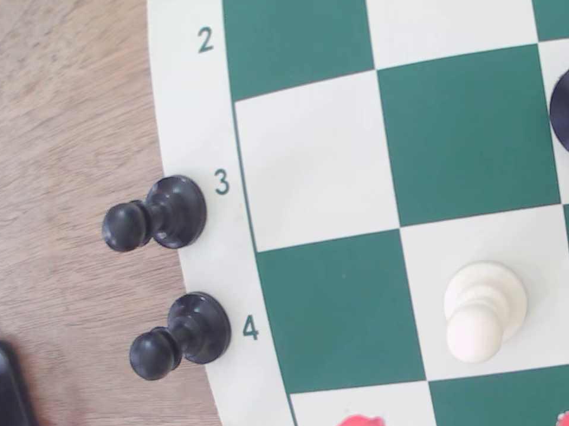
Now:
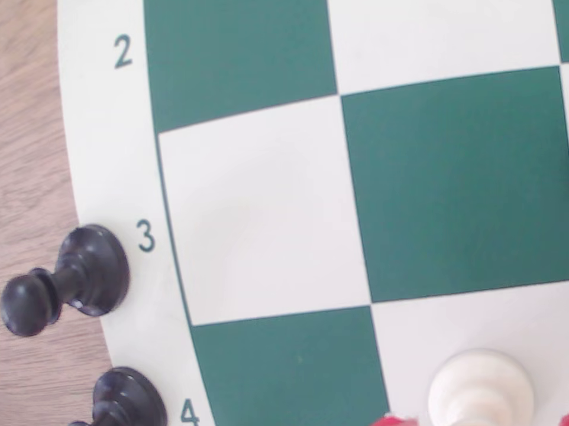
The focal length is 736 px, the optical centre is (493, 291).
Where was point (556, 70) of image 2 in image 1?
[535, 46]
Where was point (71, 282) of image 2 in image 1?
[160, 214]
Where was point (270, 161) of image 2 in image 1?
[322, 121]
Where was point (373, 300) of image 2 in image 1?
[401, 224]
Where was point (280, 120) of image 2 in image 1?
[331, 91]
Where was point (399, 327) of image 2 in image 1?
[422, 244]
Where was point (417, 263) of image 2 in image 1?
[435, 195]
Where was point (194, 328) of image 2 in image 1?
[258, 254]
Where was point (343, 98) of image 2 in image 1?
[378, 72]
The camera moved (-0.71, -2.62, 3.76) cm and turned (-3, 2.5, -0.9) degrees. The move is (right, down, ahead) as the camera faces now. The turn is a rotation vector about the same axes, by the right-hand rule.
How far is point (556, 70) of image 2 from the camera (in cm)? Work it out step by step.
Same point in image 1: (535, 46)
Lens distortion: too large to triangulate
Depth by eye ≈ 11.8 cm
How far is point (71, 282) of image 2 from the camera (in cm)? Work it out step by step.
Same point in image 1: (160, 214)
Lens distortion: too large to triangulate
Depth by eye ≈ 11.5 cm
